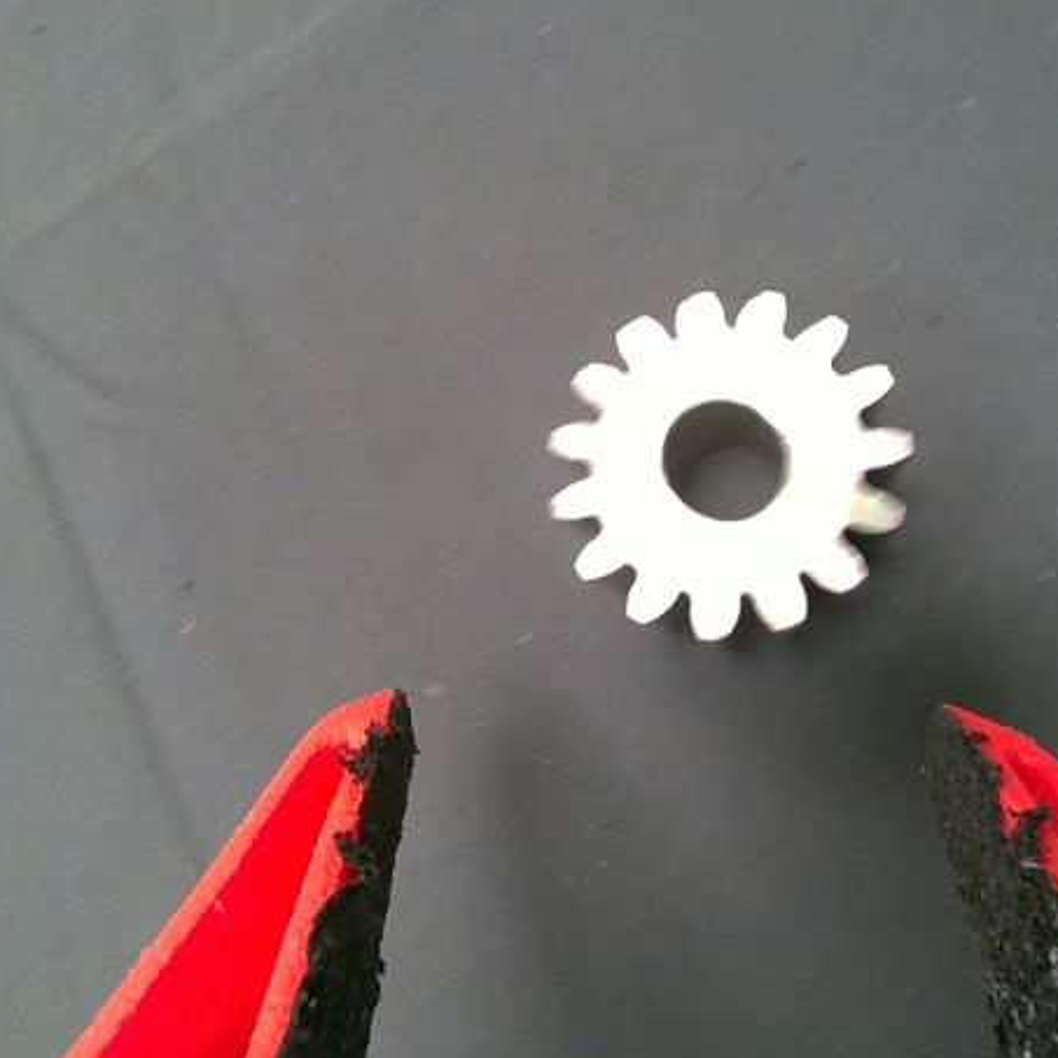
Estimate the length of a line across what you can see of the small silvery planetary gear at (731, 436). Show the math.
Actual size ≈ 3.9 cm
Opposite edges: (731, 325), (731, 631)
Size in the image = 631 − 325 = 306 px
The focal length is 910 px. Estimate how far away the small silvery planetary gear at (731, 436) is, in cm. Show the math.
Depth = focal length × actual size ÷ size in the image = 910 × 3.9 ÷ 306 = 11.6 cm
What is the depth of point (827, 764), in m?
0.124
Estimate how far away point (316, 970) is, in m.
0.064
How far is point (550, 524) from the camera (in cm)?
13.6
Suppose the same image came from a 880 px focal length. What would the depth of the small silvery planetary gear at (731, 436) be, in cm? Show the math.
Depth = focal length × actual size ÷ size in the image = 880 × 3.9 ÷ 306 = 11.2 cm
